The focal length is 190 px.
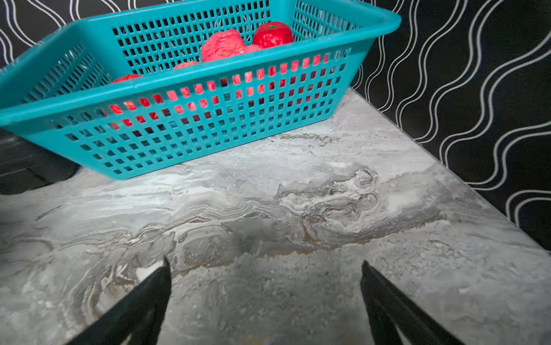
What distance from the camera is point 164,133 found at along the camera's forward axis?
187 mm

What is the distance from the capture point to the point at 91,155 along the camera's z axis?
178 millimetres

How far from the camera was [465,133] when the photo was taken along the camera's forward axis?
0.187 m

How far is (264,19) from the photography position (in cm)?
33.6

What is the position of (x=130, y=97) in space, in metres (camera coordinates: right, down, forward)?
(-0.107, -0.051, 0.150)

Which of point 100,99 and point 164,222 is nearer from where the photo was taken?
point 100,99

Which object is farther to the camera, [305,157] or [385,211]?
[305,157]

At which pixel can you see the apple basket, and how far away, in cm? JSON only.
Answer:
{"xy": [208, 119], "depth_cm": 19.2}

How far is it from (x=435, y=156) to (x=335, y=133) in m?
0.110

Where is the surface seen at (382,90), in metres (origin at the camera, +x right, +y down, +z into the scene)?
(0.157, -0.099, 0.261)

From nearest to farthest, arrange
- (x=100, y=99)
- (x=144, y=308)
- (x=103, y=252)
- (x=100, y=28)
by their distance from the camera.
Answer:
(x=144, y=308) → (x=100, y=99) → (x=103, y=252) → (x=100, y=28)

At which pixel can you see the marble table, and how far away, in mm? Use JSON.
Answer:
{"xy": [297, 193], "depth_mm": 191}

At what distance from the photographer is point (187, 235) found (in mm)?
172

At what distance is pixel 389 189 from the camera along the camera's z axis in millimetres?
187

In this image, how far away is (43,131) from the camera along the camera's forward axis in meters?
0.146

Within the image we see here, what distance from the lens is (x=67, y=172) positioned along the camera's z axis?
0.223 metres

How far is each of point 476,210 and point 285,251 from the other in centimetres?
17.2

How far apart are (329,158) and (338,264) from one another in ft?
0.349

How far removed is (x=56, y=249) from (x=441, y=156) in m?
0.389
